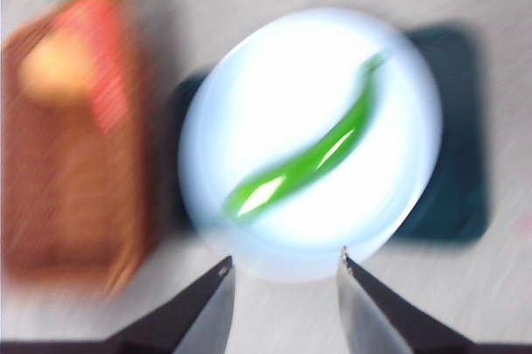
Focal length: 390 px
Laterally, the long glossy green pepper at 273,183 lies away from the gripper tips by 1 centimetre to the left.
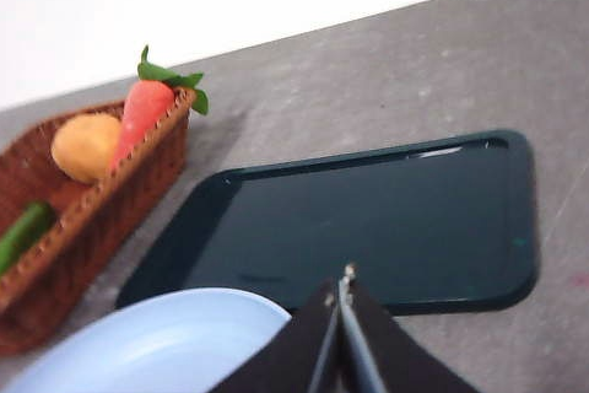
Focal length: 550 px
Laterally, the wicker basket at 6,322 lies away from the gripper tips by 20 centimetres to the left.
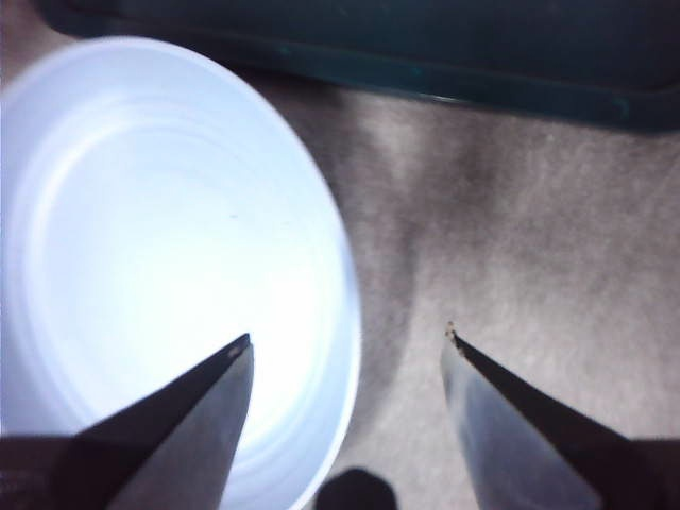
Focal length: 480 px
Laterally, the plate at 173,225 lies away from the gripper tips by 7 centimetres to the left.
